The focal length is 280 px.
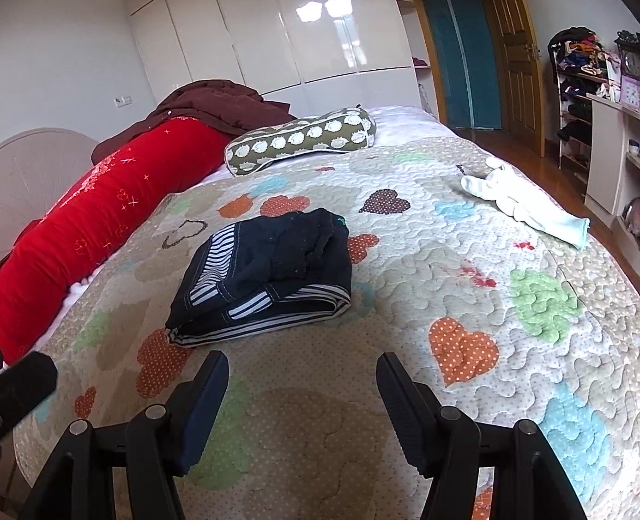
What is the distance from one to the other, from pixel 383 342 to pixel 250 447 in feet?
0.42

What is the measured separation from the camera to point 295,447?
6.18 inches

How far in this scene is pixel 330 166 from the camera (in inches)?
23.54

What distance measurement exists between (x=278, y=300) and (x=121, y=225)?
1.831 ft

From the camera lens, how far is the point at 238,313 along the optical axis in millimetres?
246

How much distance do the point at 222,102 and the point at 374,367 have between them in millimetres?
994

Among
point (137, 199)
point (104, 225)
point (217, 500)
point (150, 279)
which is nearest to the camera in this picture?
point (217, 500)

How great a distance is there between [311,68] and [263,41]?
0.43m

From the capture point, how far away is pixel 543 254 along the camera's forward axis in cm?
23.7

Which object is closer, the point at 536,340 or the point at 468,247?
the point at 536,340

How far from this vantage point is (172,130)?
738 mm

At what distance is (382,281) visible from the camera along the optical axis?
0.27 metres

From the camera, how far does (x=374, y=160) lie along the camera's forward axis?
22.28 inches

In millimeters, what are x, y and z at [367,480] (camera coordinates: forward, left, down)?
(129, -31, 128)

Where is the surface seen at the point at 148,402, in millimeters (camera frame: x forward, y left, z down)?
(205, 159, 130)

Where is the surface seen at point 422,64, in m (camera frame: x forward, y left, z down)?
(1.953, -0.919, -1.726)

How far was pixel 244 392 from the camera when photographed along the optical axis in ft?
0.66

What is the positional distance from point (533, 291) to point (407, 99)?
6.836ft

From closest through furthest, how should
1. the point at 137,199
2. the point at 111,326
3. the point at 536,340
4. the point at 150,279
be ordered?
the point at 536,340 < the point at 111,326 < the point at 150,279 < the point at 137,199

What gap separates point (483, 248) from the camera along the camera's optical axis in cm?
26.6

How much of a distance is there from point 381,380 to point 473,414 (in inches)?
3.88

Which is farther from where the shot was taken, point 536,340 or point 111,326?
point 111,326

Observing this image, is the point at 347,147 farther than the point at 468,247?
Yes
